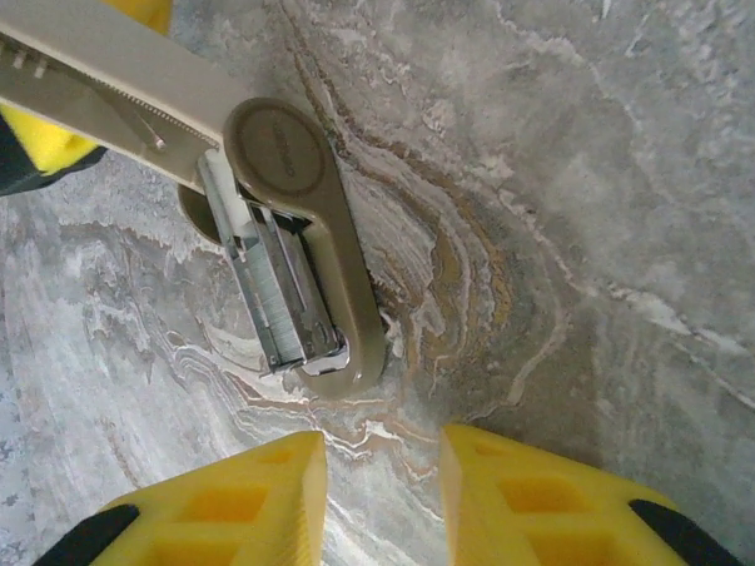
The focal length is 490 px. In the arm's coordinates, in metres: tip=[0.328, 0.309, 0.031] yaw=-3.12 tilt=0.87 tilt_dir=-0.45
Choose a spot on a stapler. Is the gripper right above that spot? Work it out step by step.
Stapler: at (63, 58)
Spot straight below the gripper: (425, 431)
Error right in the image ≈ -0.029 m
Error up in the image ≈ 0.072 m
Image right, in the arm's axes = (cos(yaw), sin(yaw)) = (cos(-3.12), sin(-3.12)) = (-1.000, -0.022)
Image up, in the arm's axes = (-sin(yaw), cos(yaw)) = (0.022, -1.000)
Move = error right × image right + error up × image up = -0.029 × (-1.000, -0.022) + 0.072 × (0.022, -1.000) = (0.031, -0.071) m
Goal = tip + move = (0.328, 0.309) + (0.031, -0.071) = (0.359, 0.238) m
Distance to move = √(0.031² + (-0.071)²) = 0.077 m
Lined up (within 0.02 m)? 0.077 ≥ 0.02, so no
